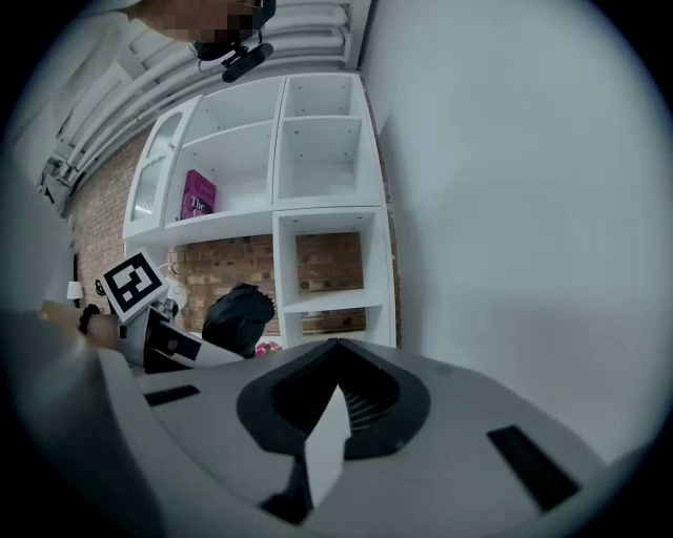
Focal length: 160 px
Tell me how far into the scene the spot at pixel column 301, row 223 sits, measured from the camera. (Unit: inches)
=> About 18.7 in from the camera.
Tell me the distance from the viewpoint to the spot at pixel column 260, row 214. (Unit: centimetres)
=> 41.5 cm, roughly.
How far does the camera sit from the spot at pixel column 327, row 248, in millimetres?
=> 730 mm.
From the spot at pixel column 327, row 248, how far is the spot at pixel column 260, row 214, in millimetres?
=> approx 366 mm
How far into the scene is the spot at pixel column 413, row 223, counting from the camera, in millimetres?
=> Looks like 596 mm.
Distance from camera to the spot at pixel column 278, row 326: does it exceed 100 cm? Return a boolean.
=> false
